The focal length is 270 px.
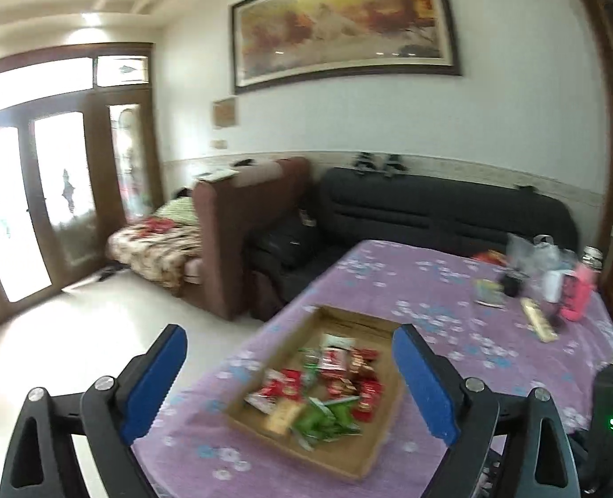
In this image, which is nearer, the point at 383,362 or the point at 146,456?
the point at 146,456

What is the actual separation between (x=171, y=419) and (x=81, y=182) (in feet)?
9.258

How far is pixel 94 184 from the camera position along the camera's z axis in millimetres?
2136

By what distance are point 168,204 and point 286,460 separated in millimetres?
2698

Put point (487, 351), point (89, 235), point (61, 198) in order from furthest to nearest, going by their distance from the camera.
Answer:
1. point (89, 235)
2. point (61, 198)
3. point (487, 351)

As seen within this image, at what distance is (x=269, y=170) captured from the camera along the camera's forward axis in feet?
5.315

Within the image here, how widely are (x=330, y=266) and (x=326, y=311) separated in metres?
0.996

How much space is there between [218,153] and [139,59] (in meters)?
1.747

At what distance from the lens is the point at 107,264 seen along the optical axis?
7.856ft

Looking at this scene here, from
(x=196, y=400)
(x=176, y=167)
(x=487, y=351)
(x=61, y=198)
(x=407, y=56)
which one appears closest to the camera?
(x=196, y=400)

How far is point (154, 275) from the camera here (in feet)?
5.933

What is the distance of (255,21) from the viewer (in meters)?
1.725

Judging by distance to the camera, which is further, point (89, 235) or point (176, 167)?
point (176, 167)

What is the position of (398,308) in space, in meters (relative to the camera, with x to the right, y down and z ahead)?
(0.202, 0.129, 0.569)

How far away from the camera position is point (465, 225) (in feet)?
4.574

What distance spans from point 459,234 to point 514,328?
107.5 centimetres

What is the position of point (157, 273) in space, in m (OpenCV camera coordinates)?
(-1.074, 0.176, 1.769)

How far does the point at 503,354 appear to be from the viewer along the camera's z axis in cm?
40.1

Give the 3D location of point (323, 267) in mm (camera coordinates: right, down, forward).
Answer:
(95, 103, 1499)

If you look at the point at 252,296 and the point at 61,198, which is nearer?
the point at 252,296

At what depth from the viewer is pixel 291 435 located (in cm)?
30.6

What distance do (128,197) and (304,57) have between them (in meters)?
2.343

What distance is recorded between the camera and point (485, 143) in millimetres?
1388
